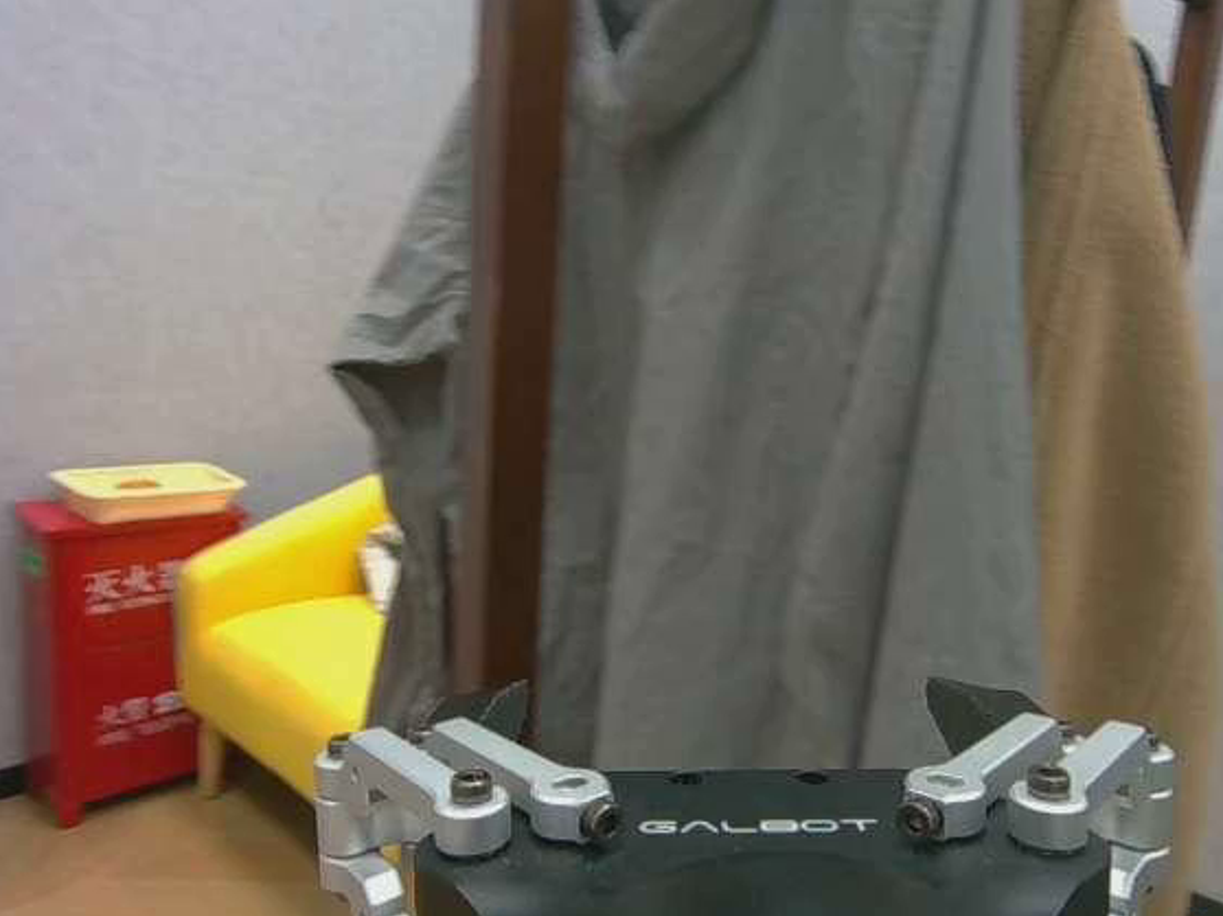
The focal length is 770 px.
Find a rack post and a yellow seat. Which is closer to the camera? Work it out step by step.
Rack post: pixel (518, 334), depth ≈ 46.3 cm
Yellow seat: pixel (312, 643), depth ≈ 151.0 cm
Comparison: 46.3 < 151.0
Answer: rack post
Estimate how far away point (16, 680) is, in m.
1.563
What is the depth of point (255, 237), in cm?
179.9
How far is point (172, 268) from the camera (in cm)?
168.3
